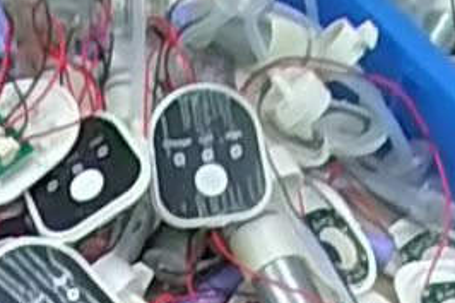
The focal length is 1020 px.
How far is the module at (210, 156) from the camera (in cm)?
42.1
